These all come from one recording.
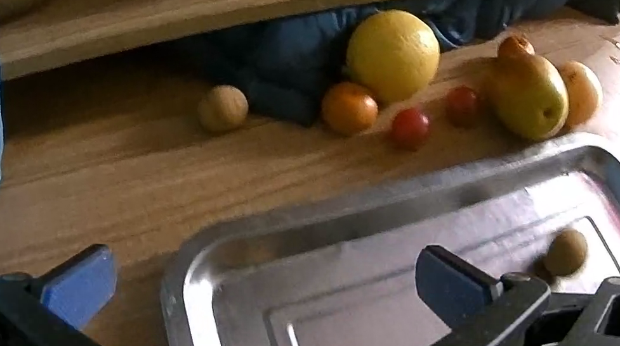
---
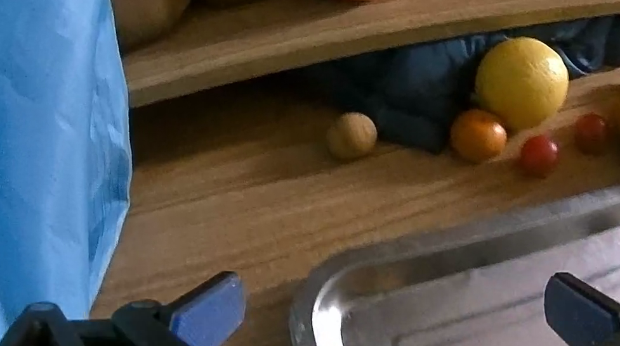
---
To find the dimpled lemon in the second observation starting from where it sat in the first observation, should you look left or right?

right

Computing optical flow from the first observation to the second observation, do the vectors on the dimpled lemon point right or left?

right

